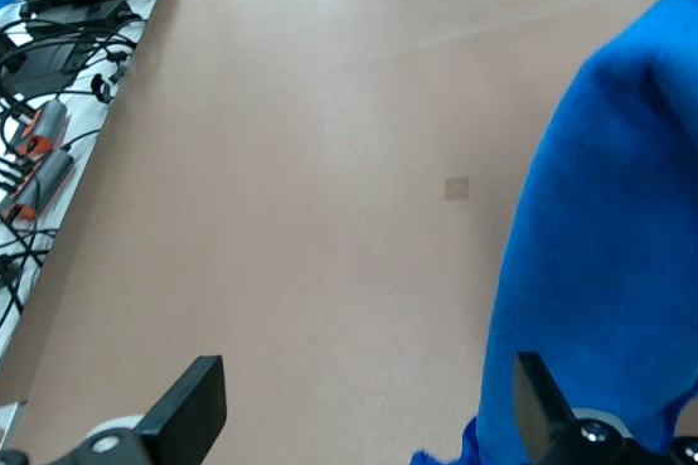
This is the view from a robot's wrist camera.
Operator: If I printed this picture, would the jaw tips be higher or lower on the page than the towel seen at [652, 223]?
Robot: lower
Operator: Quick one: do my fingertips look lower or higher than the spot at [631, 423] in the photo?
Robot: higher
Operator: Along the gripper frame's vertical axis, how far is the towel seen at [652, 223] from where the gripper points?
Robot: up by 53 millimeters
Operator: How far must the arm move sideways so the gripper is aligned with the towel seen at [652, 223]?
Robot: right by 79 millimeters
